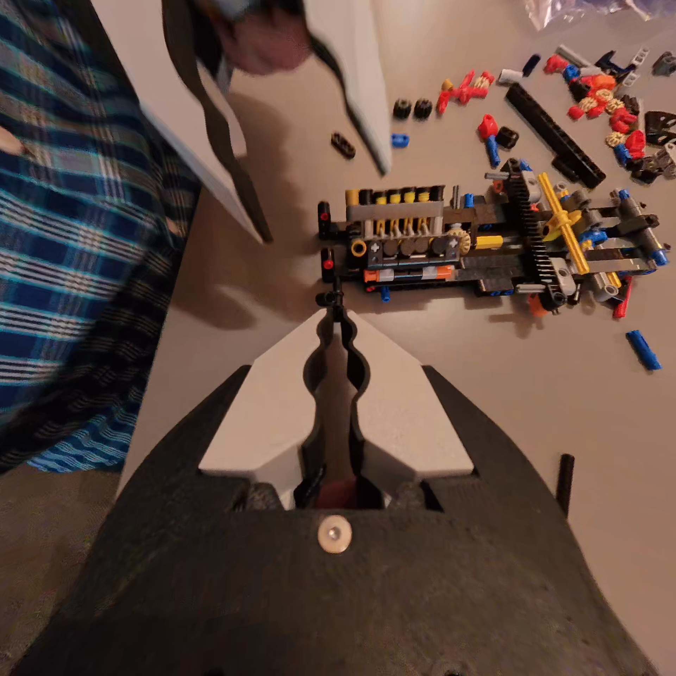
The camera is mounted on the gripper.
Roughly how far is the long black beam at (552, 135) from the blue pin at (644, 349) in the actual scene?
The distance is about 162 millimeters.

Okay, the blue pin at (644, 349) versus the long black beam at (552, 135): which one's closer to the camera?
Closer: the blue pin

What distance separates the point at (276, 338) from the point at (630, 547)?
Looks like 203 millimeters.

Where along the depth axis is the point at (432, 286), counting from the camera?
Depth: 168 millimeters.

Is it the case that the point at (276, 338) lies farther from the camera than the point at (307, 386)? True or false?
true

Give the 3D distance separating the point at (406, 250) and the point at (313, 276).
They're about 59 millimeters apart.

What is the distance between the camera and the point at (313, 276)?
It's about 175 millimeters away.

